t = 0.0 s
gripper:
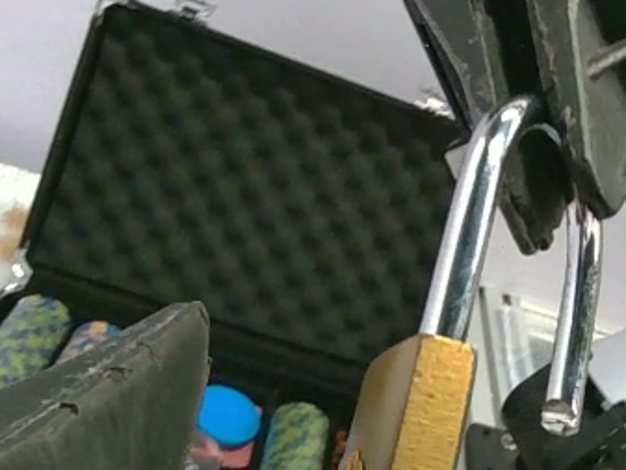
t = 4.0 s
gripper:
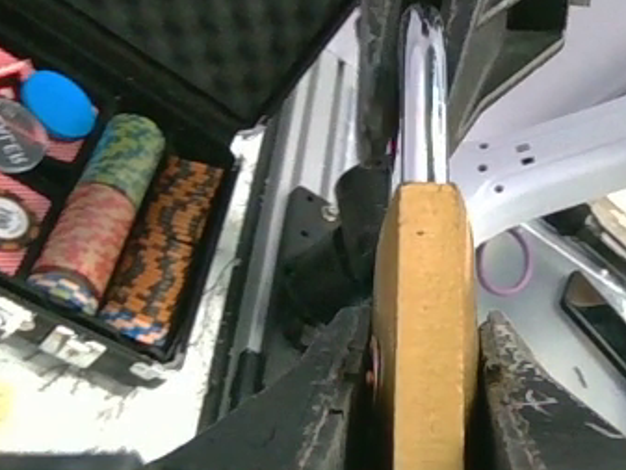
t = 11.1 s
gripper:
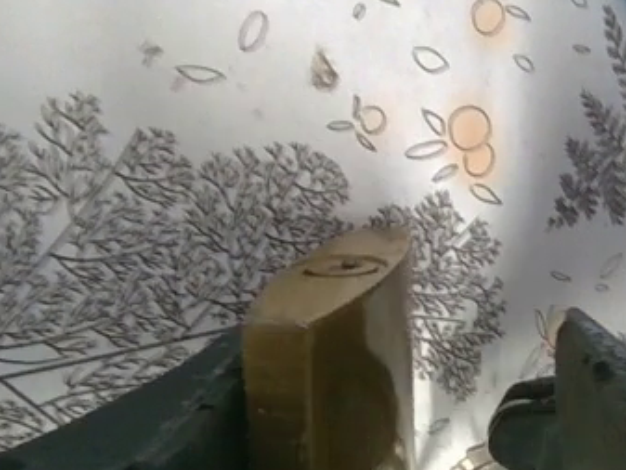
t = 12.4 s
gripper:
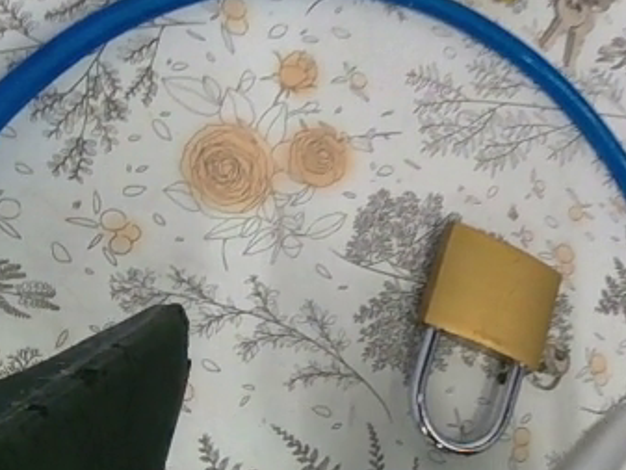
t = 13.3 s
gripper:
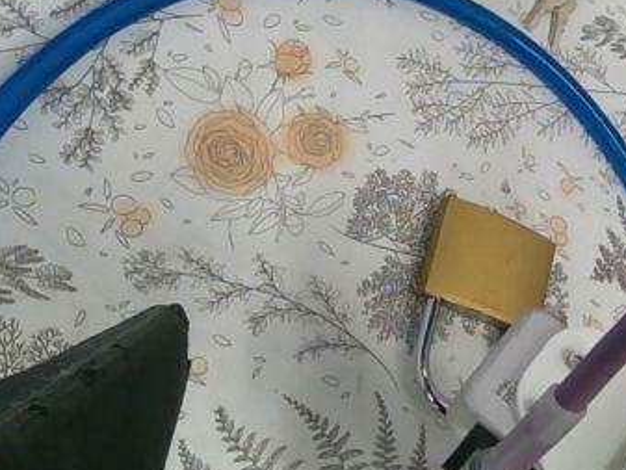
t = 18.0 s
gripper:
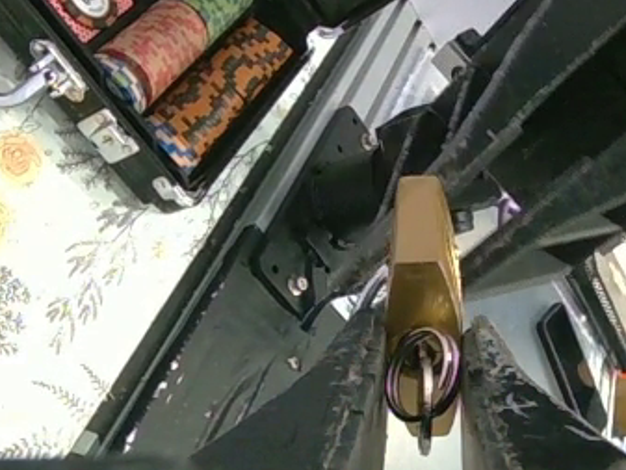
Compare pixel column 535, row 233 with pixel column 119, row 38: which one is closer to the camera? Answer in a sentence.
Between pixel column 535, row 233 and pixel column 119, row 38, the lens is nearest to pixel column 535, row 233.

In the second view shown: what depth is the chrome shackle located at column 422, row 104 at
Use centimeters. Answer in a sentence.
The distance between the lens and the chrome shackle located at column 422, row 104 is 14.1 cm.

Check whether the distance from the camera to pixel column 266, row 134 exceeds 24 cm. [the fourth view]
yep

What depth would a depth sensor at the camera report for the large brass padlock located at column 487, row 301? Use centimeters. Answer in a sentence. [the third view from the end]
Seen from the camera, the large brass padlock located at column 487, row 301 lies at a depth of 36.1 cm.

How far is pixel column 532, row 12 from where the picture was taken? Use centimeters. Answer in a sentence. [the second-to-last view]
The depth of pixel column 532, row 12 is 43.7 cm.

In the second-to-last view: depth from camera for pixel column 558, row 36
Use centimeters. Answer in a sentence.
Pixel column 558, row 36 is at a depth of 43.9 cm.

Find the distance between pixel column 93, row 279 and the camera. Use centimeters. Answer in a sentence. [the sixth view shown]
Pixel column 93, row 279 sits 45.2 cm from the camera.

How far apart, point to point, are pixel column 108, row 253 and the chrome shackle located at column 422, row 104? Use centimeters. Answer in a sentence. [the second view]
A straight line from pixel column 108, row 253 to the chrome shackle located at column 422, row 104 would be 37.4 cm long.

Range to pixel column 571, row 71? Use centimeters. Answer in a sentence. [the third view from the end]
The depth of pixel column 571, row 71 is 42.3 cm.

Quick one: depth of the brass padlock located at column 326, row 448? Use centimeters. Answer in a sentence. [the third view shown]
The picture puts the brass padlock located at column 326, row 448 at a depth of 10.7 cm.

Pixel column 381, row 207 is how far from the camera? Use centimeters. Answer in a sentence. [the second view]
Pixel column 381, row 207 sits 52.6 cm from the camera.

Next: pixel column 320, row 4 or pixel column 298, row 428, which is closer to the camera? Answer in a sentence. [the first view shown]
Out of pixel column 320, row 4 and pixel column 298, row 428, closest to the camera is pixel column 298, row 428.

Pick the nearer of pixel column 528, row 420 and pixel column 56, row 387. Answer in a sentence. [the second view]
Between pixel column 528, row 420 and pixel column 56, row 387, the one that comes first in depth is pixel column 528, row 420.

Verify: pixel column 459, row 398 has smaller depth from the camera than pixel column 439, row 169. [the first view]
yep

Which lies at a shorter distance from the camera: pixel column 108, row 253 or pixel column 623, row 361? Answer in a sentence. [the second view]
Weighing pixel column 108, row 253 against pixel column 623, row 361 for camera distance, the nearer is pixel column 108, row 253.

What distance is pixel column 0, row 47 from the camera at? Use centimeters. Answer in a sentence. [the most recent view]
Pixel column 0, row 47 has a depth from the camera of 44.4 cm.

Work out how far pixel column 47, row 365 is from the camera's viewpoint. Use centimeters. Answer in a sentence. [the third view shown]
The z-distance from the camera to pixel column 47, row 365 is 13.9 cm.

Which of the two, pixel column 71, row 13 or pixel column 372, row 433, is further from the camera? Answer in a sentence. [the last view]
Comparing how far pixel column 71, row 13 and pixel column 372, row 433 are from the camera, the farther is pixel column 71, row 13.

